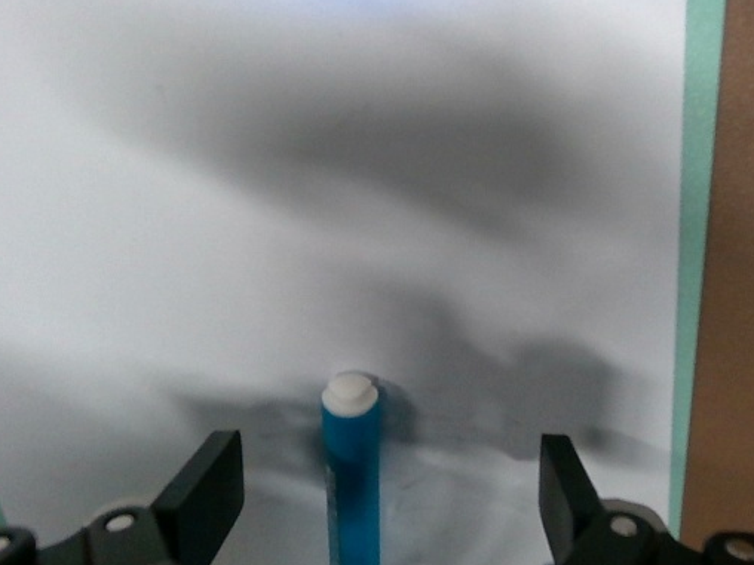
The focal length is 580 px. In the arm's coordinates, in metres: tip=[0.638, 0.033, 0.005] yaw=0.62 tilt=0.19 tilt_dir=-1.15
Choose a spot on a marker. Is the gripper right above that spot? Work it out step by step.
Marker: pixel (352, 510)
Spot straight below the gripper: (398, 440)
Error right in the image: about -0.013 m
Error up in the image: about -0.015 m
Image right, in the arm's axes = (cos(yaw), sin(yaw)) = (cos(0.62), sin(0.62)) = (0.814, 0.581)
Image up, in the arm's axes = (-sin(yaw), cos(yaw)) = (-0.581, 0.814)
Move = error right * image right + error up * image up = -0.013 * (0.814, 0.581) + (-0.015) * (-0.581, 0.814) = (-0.002, -0.020) m
Target = tip + move = (0.638, 0.033) + (-0.002, -0.020) = (0.636, 0.013) m
Length of the move = sqrt((-0.002)^2 + (-0.020)^2) = 0.02010 m
Lined up (within 0.02 m)? 0.02010 >= 0.02, so no
